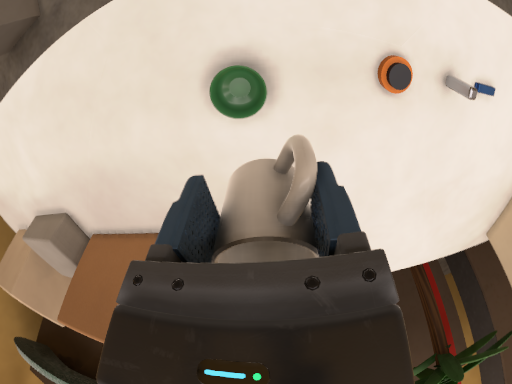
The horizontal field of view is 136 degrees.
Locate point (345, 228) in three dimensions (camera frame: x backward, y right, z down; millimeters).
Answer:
(-77, 34, 14)

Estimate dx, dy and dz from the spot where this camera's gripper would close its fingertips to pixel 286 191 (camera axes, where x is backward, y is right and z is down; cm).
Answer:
(-0.2, 1.6, -0.1)

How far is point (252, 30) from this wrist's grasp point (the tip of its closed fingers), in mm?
331

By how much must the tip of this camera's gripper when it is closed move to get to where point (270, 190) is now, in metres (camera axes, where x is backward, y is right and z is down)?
(0.000, 0.006, -0.001)

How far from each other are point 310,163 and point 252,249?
0.099m

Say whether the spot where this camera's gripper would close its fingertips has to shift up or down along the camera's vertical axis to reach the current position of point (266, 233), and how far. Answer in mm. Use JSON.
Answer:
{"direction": "down", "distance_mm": 20}

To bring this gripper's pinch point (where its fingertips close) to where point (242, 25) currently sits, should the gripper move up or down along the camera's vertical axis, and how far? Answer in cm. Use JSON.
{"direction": "up", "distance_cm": 29.0}

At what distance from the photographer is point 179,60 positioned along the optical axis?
1.107ft

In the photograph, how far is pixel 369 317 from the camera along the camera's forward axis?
0.045 meters

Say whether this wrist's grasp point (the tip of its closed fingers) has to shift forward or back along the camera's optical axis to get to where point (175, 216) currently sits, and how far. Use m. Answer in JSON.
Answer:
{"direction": "back", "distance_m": 0.033}

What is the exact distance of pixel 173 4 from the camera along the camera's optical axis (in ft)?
0.853

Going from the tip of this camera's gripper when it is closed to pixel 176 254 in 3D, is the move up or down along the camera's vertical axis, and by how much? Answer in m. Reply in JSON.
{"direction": "down", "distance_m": 0.027}

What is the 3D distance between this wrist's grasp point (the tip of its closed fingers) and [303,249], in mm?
57

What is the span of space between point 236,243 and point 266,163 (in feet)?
0.221

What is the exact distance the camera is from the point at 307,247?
0.361 ft

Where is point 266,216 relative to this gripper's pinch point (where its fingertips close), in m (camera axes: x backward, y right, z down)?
(0.016, 0.003, 0.013)

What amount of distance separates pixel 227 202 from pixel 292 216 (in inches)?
2.06

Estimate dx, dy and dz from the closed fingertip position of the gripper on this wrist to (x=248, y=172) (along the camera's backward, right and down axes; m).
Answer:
(-0.019, -0.008, -0.014)

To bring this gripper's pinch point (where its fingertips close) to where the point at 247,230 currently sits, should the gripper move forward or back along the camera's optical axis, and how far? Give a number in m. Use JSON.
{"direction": "back", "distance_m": 0.021}

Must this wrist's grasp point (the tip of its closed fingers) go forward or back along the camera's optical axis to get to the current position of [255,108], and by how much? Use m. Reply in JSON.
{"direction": "forward", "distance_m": 0.240}
